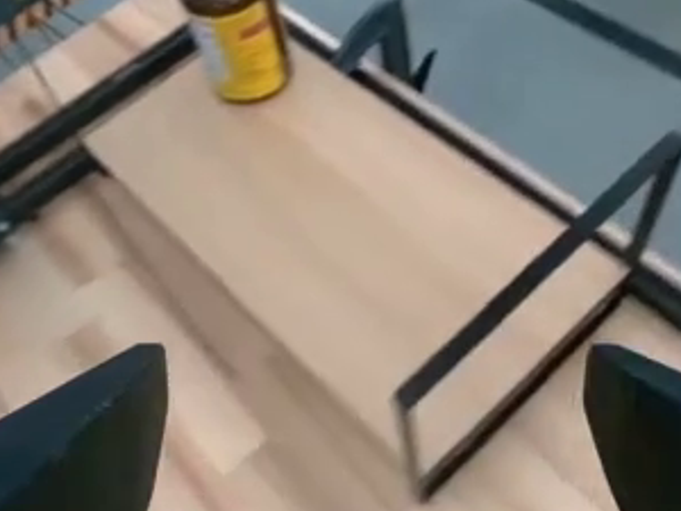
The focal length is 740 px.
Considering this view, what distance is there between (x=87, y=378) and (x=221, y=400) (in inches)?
17.94

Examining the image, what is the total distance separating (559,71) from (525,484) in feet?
5.005

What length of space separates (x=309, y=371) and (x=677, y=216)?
1.292 meters

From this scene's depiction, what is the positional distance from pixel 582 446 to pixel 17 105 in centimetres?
60.8

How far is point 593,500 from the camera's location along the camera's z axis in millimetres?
466

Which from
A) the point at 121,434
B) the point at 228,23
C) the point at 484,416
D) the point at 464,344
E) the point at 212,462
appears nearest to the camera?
the point at 121,434

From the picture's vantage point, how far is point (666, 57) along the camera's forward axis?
1788 mm

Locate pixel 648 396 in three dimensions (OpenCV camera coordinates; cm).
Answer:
(3.7, 1.7, 9.2)

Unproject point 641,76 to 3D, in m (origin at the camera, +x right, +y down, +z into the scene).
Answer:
(0.711, -0.426, 1.769)

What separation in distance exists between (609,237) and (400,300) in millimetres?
163

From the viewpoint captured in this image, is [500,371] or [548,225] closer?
[500,371]

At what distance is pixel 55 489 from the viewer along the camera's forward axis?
70 millimetres

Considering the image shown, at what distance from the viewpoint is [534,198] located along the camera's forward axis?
1.840ft

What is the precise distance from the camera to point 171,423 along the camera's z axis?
20.83 inches

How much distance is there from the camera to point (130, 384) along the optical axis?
0.291ft

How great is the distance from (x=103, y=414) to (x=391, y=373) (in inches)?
16.02

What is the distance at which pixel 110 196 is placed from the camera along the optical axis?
0.652m

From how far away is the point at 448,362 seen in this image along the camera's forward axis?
33.2 centimetres

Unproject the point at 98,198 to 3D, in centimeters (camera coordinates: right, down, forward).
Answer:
(-21.6, -5.1, 65.2)

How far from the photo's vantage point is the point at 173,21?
77.0cm

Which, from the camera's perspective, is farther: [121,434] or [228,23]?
[228,23]

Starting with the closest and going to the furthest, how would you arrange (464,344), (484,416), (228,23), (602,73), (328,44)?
(464,344) → (484,416) → (228,23) → (328,44) → (602,73)

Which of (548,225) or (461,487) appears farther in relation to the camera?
(548,225)
